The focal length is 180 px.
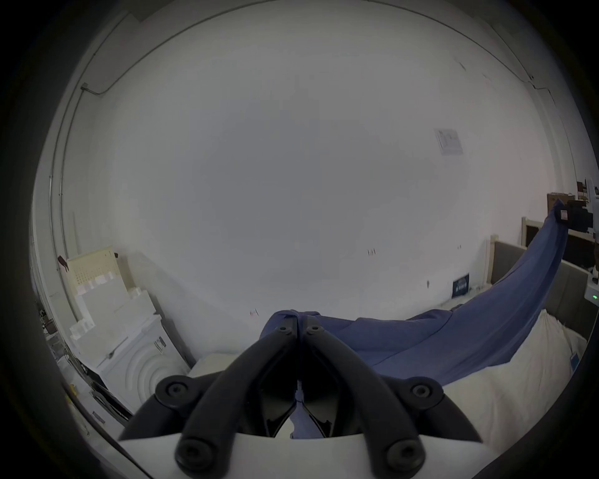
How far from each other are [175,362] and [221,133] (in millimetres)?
1340

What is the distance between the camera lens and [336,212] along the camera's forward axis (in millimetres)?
772

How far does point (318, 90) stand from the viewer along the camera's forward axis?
0.666m

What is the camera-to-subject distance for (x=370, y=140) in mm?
709

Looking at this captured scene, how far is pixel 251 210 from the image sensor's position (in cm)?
77.8

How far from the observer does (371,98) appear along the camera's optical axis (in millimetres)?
664

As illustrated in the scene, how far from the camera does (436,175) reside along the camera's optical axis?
0.722 meters

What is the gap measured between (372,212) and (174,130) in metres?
1.151

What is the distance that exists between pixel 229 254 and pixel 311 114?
0.776m

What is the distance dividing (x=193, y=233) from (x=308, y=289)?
0.650 m

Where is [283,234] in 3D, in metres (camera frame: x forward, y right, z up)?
(0.793, -0.076, 0.026)

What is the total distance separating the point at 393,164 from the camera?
72.5 centimetres

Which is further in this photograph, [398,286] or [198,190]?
[398,286]

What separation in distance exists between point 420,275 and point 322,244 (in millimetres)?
583

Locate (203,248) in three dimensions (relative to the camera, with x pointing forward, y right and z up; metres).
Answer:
(0.815, -0.492, -0.044)

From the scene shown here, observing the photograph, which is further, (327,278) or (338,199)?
(327,278)

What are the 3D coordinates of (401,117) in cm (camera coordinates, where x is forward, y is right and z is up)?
(67.5, 53.2, 64.3)

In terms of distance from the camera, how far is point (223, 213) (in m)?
0.783

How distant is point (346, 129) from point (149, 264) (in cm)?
135.1

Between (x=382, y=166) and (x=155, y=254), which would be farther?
(x=155, y=254)

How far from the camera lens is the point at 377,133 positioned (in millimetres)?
700
